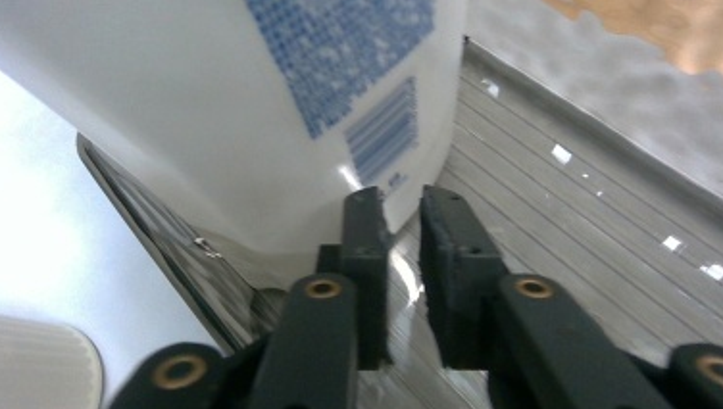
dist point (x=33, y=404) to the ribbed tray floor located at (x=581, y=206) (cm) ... 19.7
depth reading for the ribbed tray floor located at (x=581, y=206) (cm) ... 15.9
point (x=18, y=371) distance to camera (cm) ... 12.4
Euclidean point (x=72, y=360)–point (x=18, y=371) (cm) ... 2.2
